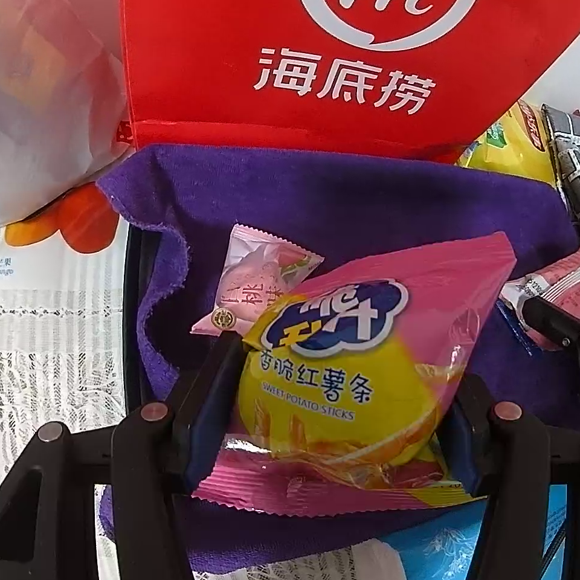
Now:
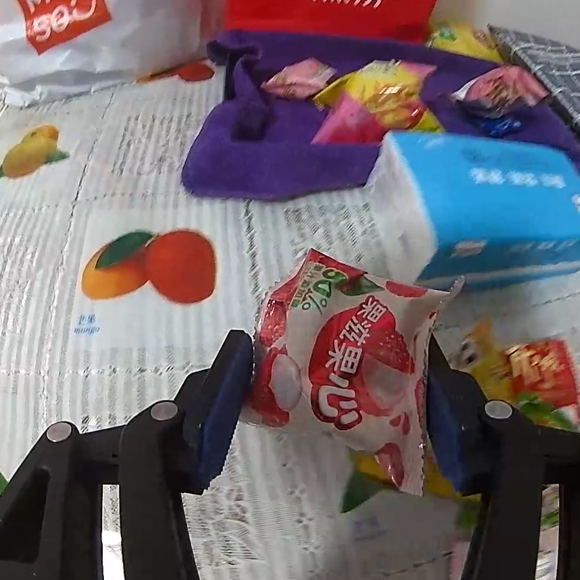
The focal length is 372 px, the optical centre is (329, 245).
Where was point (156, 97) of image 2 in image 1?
[30, 297]
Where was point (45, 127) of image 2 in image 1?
out of view
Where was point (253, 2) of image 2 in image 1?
[179, 96]
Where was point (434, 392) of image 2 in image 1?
on the gripper
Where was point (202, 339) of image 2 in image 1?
out of view
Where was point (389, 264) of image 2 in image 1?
out of view
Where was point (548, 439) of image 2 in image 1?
on the gripper
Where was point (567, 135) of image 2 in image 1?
out of view
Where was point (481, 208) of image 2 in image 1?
out of view
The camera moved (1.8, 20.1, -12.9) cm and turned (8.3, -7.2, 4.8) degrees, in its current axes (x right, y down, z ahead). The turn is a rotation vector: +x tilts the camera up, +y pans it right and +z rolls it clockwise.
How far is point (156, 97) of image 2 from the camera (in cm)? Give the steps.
In image 1: (30, 297)
Lens distortion: too large to triangulate
Depth by eye ≈ 29.7 cm
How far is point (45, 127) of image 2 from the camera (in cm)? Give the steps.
In image 1: out of view, so can't triangulate
Depth by eye ≈ 25.5 cm
